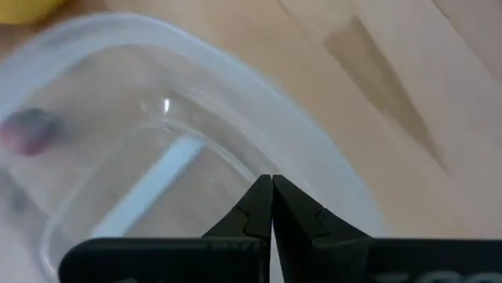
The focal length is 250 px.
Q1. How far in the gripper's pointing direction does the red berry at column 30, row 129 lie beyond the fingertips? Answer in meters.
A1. about 0.028 meters

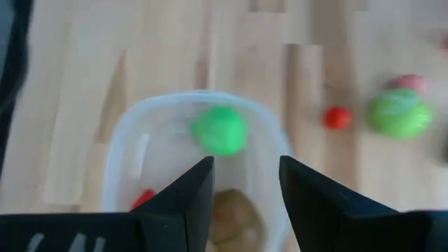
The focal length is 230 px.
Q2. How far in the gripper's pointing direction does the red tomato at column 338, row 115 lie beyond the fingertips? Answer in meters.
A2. about 0.138 meters

